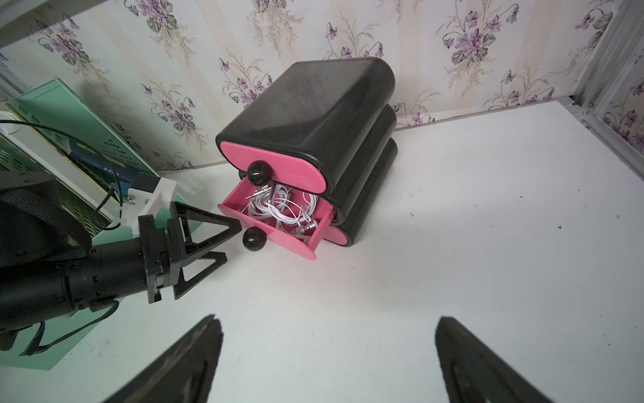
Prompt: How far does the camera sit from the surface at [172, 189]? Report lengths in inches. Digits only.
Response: 12.2

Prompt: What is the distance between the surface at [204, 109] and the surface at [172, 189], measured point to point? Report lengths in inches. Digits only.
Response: 12.4

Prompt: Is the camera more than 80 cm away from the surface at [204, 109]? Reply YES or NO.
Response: NO.

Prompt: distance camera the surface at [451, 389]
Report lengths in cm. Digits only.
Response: 8.8

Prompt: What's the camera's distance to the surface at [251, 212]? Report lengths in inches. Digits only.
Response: 14.0

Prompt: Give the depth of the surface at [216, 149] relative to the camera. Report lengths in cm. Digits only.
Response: 62.7

